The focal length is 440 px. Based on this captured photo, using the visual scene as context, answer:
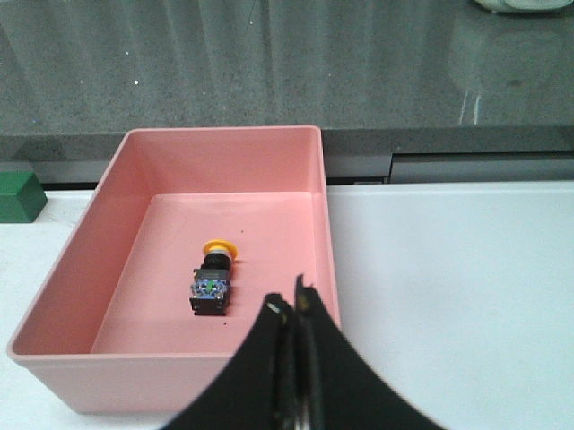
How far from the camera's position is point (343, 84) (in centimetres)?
65.2

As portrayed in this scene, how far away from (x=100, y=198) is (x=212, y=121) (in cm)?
18.7

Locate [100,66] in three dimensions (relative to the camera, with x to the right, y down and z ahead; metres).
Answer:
(-0.298, -0.224, 0.723)

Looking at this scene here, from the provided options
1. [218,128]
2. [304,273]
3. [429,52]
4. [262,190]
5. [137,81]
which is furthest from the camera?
[429,52]

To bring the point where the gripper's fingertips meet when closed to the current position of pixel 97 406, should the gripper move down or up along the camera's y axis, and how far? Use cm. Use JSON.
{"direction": "down", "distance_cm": 13.6}

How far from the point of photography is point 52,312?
36.8 cm

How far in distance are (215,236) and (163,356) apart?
0.794 ft

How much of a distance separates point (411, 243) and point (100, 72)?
0.543 meters

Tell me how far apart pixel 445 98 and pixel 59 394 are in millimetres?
562

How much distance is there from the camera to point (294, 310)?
10.1 centimetres

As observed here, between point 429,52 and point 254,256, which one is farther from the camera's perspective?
point 429,52

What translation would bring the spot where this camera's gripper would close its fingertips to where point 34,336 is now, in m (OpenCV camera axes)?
(-0.196, 0.070, 0.228)

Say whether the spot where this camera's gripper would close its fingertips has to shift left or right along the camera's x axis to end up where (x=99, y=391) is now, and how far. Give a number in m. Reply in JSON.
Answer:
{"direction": "left", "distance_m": 0.148}

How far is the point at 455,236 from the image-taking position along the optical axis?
53.4cm

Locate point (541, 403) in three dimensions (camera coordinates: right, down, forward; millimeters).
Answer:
(219, 170, 379)

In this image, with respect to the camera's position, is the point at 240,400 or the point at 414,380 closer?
the point at 240,400

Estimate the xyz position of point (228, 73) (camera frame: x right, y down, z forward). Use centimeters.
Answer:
(-8.8, -20.7, 69.6)

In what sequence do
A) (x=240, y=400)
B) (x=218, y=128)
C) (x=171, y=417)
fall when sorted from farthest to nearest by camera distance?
(x=218, y=128) → (x=171, y=417) → (x=240, y=400)

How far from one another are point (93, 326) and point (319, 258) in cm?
23.3

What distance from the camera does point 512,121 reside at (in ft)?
1.835

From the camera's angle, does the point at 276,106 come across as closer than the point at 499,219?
No

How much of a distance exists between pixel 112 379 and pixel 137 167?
0.955 feet

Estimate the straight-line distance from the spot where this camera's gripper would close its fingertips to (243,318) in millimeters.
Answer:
349

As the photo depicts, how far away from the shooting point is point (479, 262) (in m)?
0.502

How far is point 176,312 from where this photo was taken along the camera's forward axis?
1.507ft

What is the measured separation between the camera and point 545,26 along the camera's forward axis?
80.9 centimetres

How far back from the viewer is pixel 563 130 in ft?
1.812
